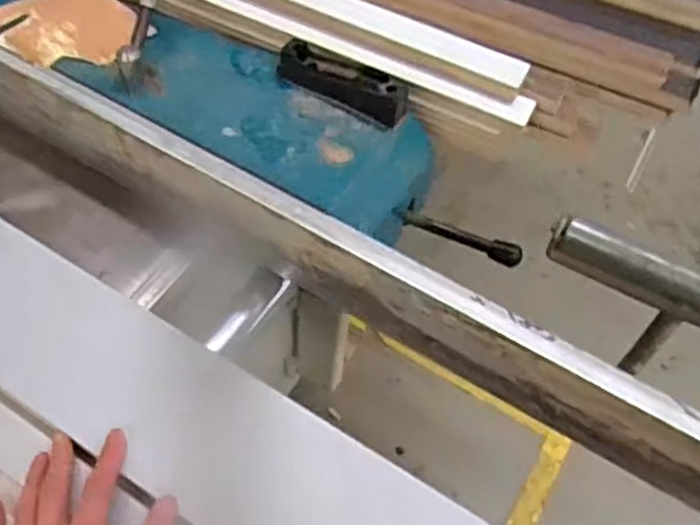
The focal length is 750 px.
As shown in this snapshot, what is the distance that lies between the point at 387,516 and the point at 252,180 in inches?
11.85

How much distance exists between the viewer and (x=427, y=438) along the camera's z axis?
4.962 feet

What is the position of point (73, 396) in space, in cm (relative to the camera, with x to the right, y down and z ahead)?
(-22.6, 10.9, 60.1)

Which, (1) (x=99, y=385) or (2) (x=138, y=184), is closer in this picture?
(1) (x=99, y=385)

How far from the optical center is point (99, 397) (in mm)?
602

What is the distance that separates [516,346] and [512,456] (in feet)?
3.381

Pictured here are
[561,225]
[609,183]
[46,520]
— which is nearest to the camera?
[46,520]

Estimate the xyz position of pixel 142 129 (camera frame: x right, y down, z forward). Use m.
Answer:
(-0.181, -0.116, 0.646)

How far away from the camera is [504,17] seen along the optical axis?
2.912 feet

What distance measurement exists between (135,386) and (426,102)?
0.422 metres

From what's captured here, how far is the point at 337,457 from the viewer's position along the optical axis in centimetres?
57.3

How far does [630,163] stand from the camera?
2.078 metres

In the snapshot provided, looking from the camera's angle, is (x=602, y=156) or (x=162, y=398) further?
(x=602, y=156)

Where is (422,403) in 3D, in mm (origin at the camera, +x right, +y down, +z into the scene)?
(148, 287, 1529)

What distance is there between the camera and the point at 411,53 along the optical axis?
80.8cm

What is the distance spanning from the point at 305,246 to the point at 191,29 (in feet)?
1.053

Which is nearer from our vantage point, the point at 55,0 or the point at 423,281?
the point at 423,281

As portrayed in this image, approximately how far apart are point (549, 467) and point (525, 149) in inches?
32.15

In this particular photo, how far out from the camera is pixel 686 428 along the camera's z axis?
0.528m

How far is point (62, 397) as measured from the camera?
601mm

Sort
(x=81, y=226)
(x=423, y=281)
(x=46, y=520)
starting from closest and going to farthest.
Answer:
(x=46, y=520), (x=423, y=281), (x=81, y=226)

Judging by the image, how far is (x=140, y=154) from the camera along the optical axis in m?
0.678

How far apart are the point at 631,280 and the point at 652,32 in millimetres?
368
